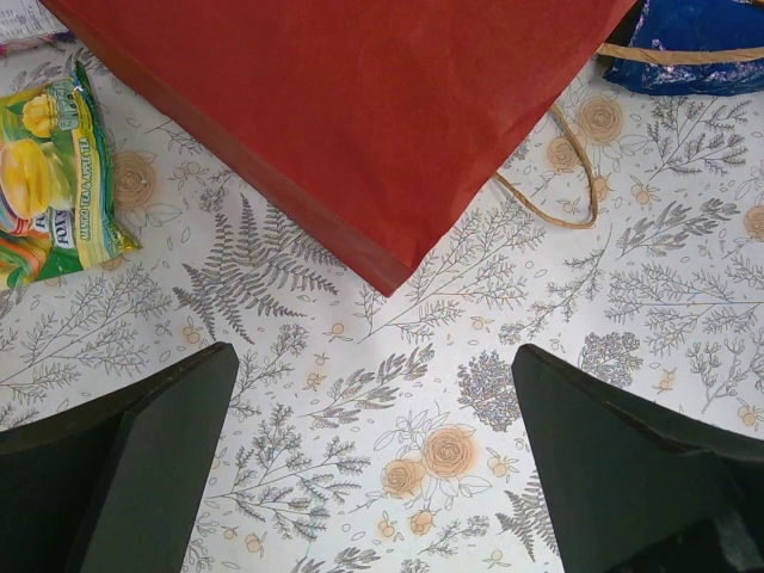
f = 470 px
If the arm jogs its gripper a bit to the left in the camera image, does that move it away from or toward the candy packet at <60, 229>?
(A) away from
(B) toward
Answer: B
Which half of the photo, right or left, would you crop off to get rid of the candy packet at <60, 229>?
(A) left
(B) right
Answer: A
